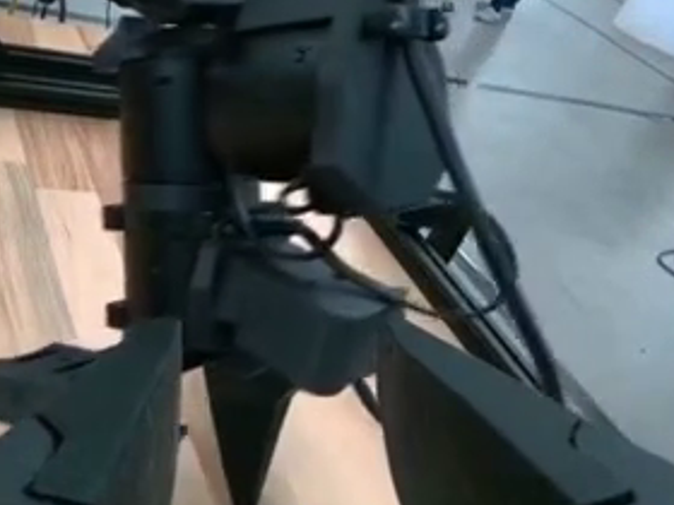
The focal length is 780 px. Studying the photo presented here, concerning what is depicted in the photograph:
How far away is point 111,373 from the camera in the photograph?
83mm

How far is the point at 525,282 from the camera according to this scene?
2.583m

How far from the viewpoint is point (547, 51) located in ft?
16.739

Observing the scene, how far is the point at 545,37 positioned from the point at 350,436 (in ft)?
17.401

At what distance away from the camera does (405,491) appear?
9.8cm

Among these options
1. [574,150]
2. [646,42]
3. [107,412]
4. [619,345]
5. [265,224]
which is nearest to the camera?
[107,412]

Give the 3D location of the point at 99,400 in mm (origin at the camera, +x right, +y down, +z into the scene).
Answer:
(-24, 15, 76)

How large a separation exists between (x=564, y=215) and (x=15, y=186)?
285.1 centimetres

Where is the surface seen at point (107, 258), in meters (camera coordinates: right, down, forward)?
(-0.144, 0.004, 0.474)

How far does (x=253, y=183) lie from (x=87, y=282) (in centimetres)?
19.8

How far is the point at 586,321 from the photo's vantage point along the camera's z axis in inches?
100.56

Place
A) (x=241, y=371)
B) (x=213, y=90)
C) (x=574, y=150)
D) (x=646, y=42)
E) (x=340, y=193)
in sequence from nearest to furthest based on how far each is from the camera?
(x=340, y=193), (x=213, y=90), (x=241, y=371), (x=574, y=150), (x=646, y=42)

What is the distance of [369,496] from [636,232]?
3.103 meters

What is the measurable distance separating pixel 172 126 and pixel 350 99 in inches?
3.22

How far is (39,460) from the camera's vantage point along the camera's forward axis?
0.063 m

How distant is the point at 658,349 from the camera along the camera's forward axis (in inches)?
101.96

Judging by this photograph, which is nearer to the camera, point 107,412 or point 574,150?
point 107,412

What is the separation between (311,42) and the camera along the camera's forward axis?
241 millimetres

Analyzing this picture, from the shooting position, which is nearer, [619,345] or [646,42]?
[619,345]

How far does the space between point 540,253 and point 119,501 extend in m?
2.812

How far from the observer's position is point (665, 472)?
2.80 inches

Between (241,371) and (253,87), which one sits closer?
(253,87)

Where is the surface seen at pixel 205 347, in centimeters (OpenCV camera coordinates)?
(-5.0, 3.6, 29.3)
